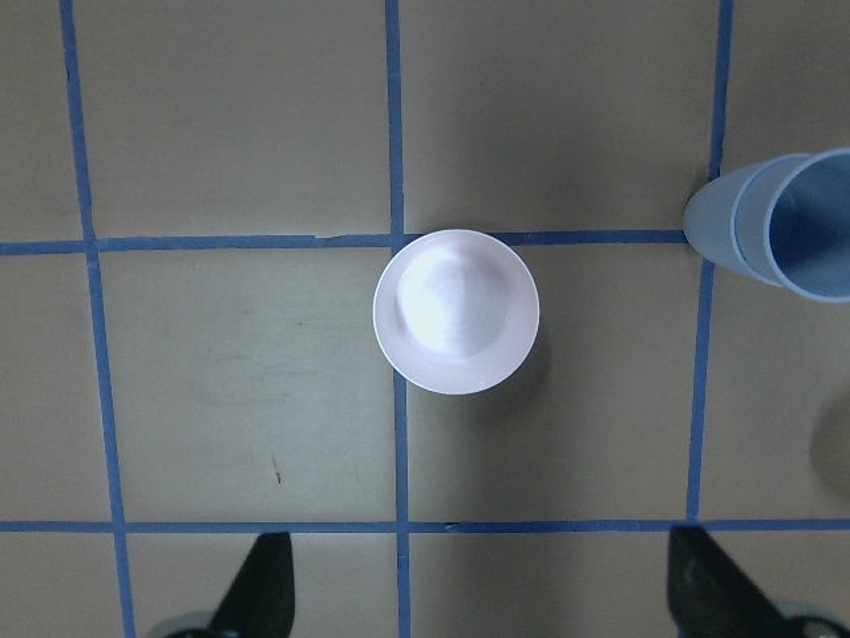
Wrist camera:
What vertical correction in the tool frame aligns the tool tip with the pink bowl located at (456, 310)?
up 2.9 cm
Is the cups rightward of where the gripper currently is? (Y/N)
Y
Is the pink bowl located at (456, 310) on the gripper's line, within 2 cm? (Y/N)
N
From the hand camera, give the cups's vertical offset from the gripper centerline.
up 9.2 cm
